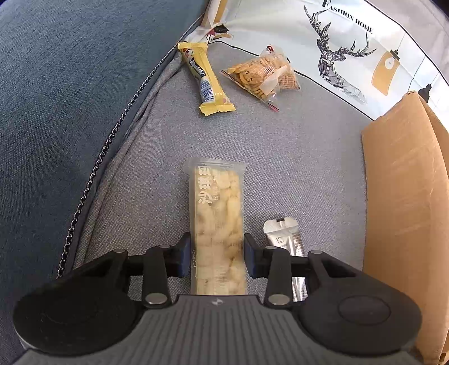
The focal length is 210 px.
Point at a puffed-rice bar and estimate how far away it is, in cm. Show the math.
Position in the image: (217, 225)
Opposite edges: (190, 227), (243, 226)
Span in the image = sqrt((243 - 190)^2 + (227 - 226)^2) = 53 px
Real span ≈ 3.8 cm
Depth = focal length * real span / span in the image = 210 * 3.8 / 53 = 15.1 cm
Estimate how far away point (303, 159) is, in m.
0.230
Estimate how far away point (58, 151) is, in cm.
8.7
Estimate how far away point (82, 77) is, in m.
0.085
